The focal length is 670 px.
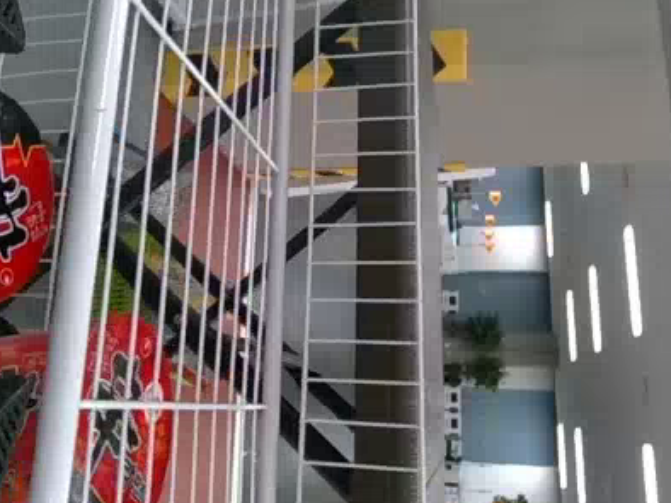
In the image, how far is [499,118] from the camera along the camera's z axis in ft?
5.969

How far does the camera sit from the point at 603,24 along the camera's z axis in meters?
1.491

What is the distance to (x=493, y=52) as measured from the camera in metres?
1.537

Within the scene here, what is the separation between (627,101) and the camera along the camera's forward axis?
1.716 metres
